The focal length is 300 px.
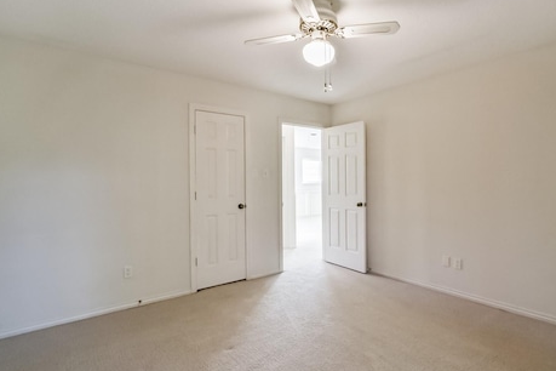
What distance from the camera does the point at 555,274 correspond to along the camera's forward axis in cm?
235

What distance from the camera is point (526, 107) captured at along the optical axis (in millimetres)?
2472

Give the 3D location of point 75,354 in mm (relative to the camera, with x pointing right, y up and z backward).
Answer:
(-1427, -1218, -2426)

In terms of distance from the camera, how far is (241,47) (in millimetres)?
2682

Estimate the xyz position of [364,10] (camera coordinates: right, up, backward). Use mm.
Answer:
(605, 1204, -1980)

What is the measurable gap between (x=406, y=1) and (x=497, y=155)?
181 centimetres

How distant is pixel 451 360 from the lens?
1975mm

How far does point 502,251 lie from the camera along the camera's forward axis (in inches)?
106

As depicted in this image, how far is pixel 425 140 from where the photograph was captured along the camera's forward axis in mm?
3326

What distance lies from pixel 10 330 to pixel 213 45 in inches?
112

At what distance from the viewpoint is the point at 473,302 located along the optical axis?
287 cm

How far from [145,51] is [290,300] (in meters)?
2.75

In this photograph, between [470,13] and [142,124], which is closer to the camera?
[470,13]

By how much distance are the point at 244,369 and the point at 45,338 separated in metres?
1.70

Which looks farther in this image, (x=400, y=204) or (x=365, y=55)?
(x=400, y=204)

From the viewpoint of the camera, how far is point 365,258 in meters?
3.95

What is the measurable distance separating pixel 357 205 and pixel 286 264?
1379mm

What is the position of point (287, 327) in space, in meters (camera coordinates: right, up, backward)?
(0.11, -1.21, -2.60)

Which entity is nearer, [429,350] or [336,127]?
[429,350]

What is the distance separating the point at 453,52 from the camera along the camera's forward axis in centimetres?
258

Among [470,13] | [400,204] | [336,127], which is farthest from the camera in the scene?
[336,127]

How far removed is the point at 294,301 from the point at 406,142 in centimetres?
226

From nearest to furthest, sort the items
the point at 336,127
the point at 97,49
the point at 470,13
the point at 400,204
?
the point at 470,13
the point at 97,49
the point at 400,204
the point at 336,127
